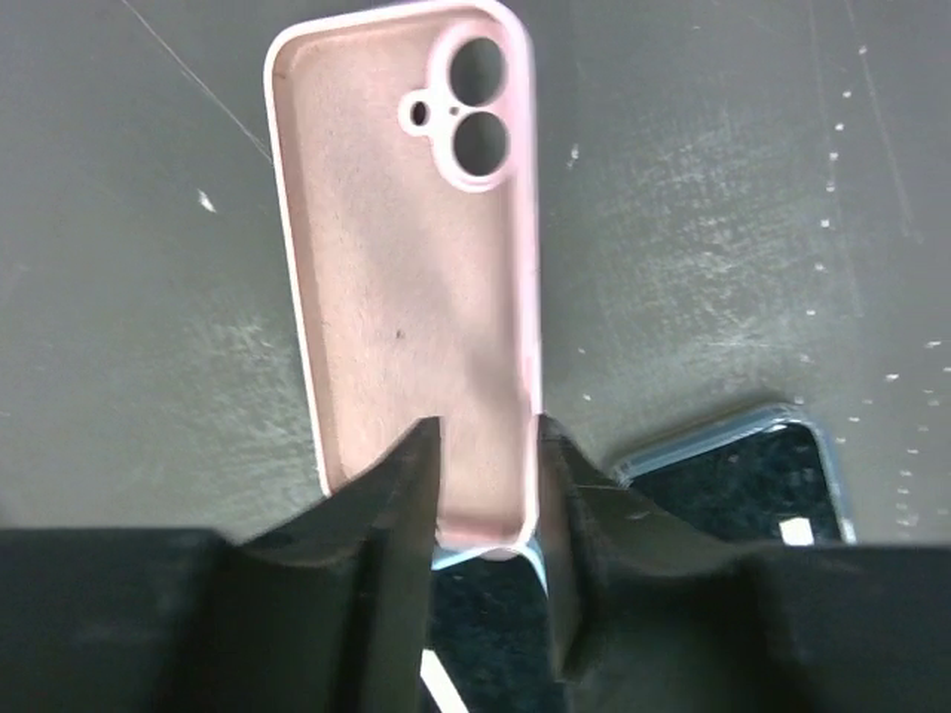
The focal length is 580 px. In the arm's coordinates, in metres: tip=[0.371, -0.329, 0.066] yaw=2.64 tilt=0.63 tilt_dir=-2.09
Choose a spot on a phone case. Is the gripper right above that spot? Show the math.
Phone case: at (413, 251)
Going straight down, the gripper lands at: (486, 391)
Offset right in the image ≈ -0.022 m
Offset up in the image ≈ 0.044 m
Image right, in the arm's axes = (cos(yaw), sin(yaw)) = (cos(2.64), sin(2.64)) = (-0.877, 0.481)
Image up, in the arm's axes = (-sin(yaw), cos(yaw)) = (-0.481, -0.877)
Move = offset right * image right + offset up * image up = -0.022 * (-0.877, 0.481) + 0.044 * (-0.481, -0.877) = (-0.002, -0.049) m
Target = tip + move = (0.371, -0.329) + (-0.002, -0.049) = (0.369, -0.378) m
Distance to move = sqrt((-0.002)^2 + (-0.049)^2) = 0.049 m
Lined up (within 0.02 m)? 0.049 >= 0.02, so no
